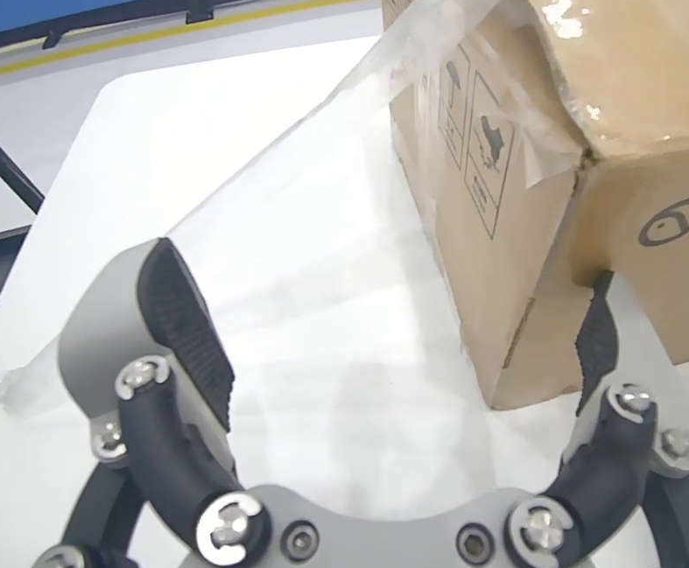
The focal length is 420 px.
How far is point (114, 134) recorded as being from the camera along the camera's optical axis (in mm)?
395

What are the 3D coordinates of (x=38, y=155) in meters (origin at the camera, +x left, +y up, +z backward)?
(1.044, 0.438, -1.447)

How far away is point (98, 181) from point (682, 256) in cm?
40.0

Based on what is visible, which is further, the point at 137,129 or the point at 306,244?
the point at 137,129

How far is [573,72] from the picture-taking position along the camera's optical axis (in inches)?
3.25

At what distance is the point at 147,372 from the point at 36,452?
21.6 cm

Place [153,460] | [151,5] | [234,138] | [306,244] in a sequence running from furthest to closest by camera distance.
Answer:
[151,5] → [234,138] → [306,244] → [153,460]

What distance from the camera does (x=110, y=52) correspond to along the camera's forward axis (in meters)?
1.848

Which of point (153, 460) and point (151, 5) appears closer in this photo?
point (153, 460)

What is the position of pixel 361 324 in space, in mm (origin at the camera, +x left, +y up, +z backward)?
(-11, -24, -255)

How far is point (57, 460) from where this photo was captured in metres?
0.234

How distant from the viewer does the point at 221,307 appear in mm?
277

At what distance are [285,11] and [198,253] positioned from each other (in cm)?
203.5

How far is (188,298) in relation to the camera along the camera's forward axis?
0.104 metres

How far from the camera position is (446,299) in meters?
0.254

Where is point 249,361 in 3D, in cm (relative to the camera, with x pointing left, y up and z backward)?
(5.5, -4.5, -25.3)

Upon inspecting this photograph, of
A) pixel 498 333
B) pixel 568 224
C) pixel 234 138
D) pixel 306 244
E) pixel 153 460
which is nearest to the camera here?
pixel 153 460

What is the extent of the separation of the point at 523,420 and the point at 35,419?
0.877ft

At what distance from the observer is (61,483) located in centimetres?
22.7

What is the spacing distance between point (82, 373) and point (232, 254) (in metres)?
0.221

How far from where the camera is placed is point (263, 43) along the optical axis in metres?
1.723

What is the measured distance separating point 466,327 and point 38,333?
0.267 metres

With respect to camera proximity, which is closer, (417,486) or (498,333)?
(498,333)
